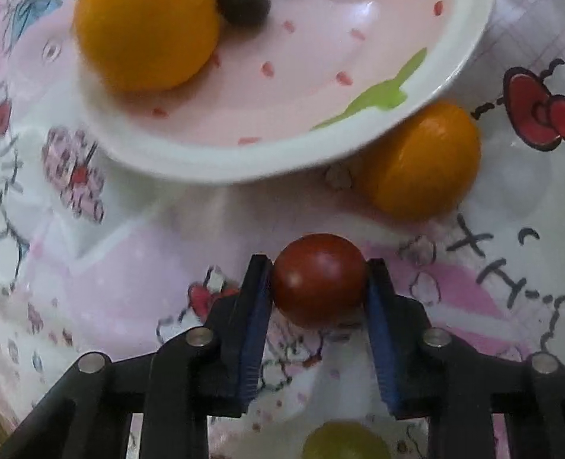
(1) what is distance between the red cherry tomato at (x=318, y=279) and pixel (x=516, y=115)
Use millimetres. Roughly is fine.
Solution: 103 millimeters.
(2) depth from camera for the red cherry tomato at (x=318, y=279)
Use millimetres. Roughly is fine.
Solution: 106 millimeters.
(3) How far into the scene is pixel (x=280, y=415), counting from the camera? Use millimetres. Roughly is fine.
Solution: 126 millimeters.
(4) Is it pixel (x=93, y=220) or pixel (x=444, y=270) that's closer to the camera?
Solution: Pixel (x=444, y=270).
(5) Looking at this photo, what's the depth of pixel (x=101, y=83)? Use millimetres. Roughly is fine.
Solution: 139 millimeters.
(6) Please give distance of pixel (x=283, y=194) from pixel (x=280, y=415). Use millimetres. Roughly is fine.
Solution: 85 millimeters.
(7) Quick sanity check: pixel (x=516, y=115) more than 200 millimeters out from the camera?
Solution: No.
